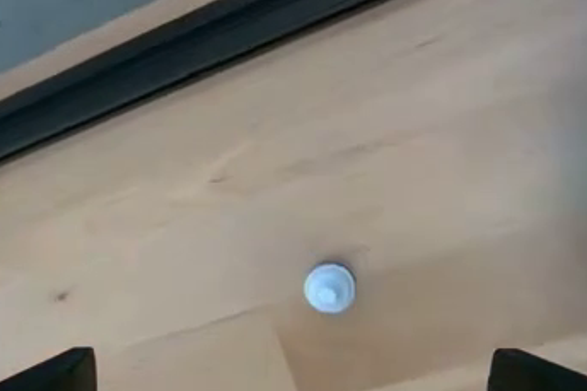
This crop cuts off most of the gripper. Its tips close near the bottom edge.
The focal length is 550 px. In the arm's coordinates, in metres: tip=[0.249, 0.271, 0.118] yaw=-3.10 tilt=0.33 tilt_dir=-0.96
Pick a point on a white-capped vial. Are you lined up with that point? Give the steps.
White-capped vial: at (328, 287)
Where the gripper would land: (304, 301)
Gap right in the image ≈ 0.010 m
Gap up in the image ≈ 0.009 m
Image right, in the arm's axes = (cos(yaw), sin(yaw)) = (cos(-3.10), sin(-3.10)) = (-0.999, -0.042)
Image up, in the arm's axes = (-sin(yaw), cos(yaw)) = (0.042, -0.999)
Move = gap right × image right + gap up × image up = 0.010 × (-0.999, -0.042) + 0.009 × (0.042, -0.999) = (-0.010, -0.009) m
New position = tip + move = (0.249, 0.271) + (-0.010, -0.009) = (0.239, 0.262) m
Length of the move = √((-0.010)² + (-0.009)²) = 0.013 m
Lined up (within 0.02 m)? 0.013 < 0.02, so yes
